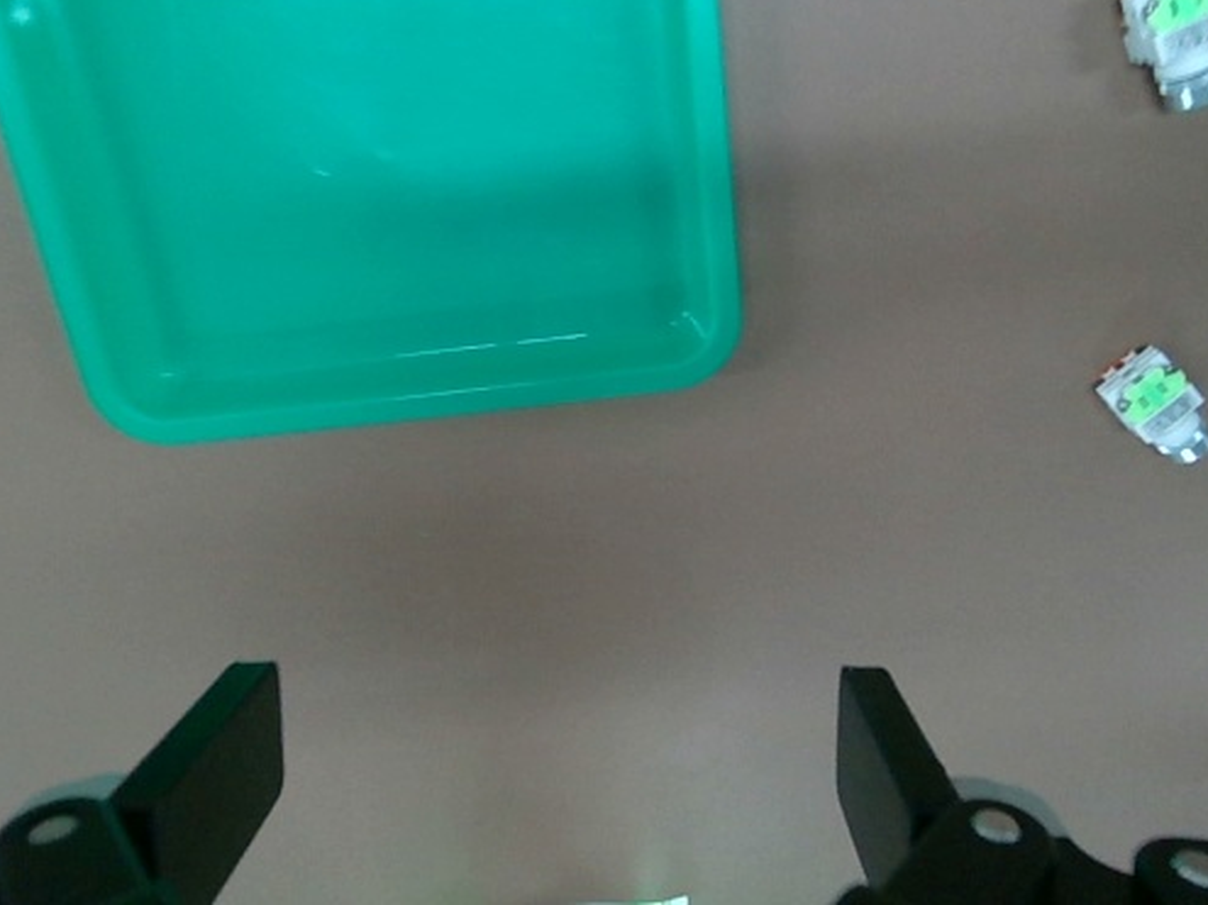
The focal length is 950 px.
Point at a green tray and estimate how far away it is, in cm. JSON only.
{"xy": [362, 118], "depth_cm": 46.1}
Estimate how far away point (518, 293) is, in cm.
49.5
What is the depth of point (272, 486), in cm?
53.3
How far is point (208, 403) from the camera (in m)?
0.495
